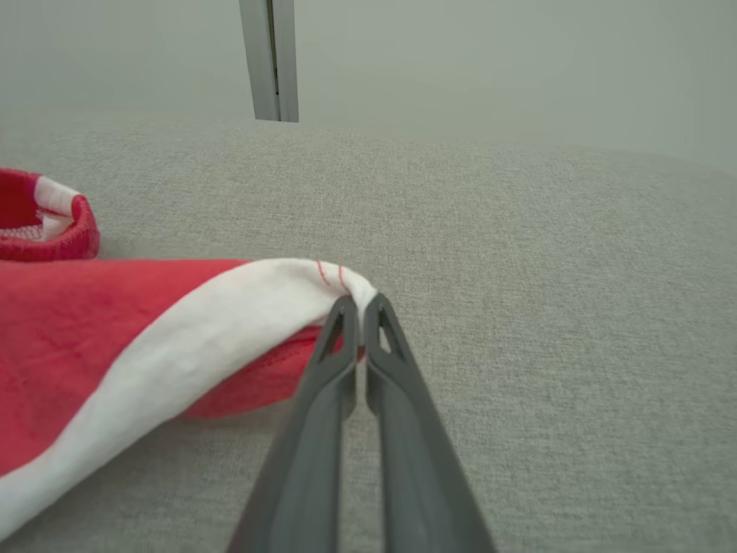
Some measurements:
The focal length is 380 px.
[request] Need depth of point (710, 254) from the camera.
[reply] 0.232 m
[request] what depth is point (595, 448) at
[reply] 0.138 m
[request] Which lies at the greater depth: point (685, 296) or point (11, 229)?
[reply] point (685, 296)
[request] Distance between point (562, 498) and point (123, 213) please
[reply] 0.242 m
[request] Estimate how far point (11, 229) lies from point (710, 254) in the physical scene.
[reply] 0.375 m
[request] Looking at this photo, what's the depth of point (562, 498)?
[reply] 0.126 m
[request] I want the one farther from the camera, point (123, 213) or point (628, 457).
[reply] point (123, 213)
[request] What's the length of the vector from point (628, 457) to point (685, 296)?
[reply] 0.109 m
